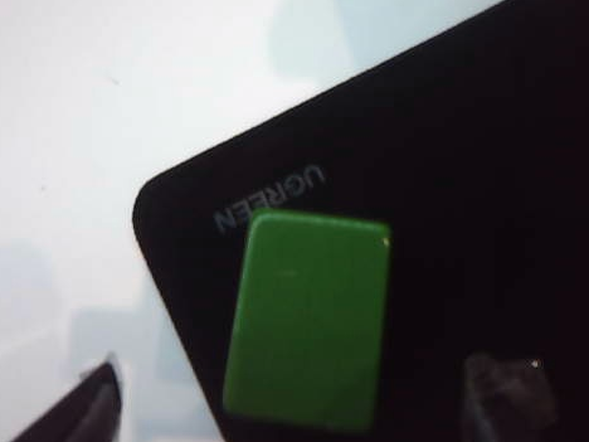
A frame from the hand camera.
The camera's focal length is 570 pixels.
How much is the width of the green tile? Somewhere near 32mm.
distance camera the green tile The depth is 124mm.
